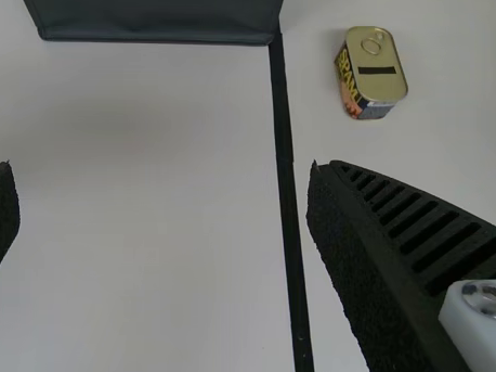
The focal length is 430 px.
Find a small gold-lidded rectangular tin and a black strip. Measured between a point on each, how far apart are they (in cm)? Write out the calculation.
Small gold-lidded rectangular tin: pixel (367, 63), depth ≈ 46.9 cm
Black strip: pixel (277, 76), depth ≈ 51.3 cm
Difference in the image plane ≈ 9.1 cm
Depth difference = 51.3 - 46.9 = 4.4 cm
Straight-line distance = sqrt(difference in the image plane^2 + depth difference^2) = sqrt(9.1^2 + 4.4^2) = 10.1 cm
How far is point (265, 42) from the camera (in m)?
0.523
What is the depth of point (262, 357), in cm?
38.6
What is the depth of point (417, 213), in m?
0.086
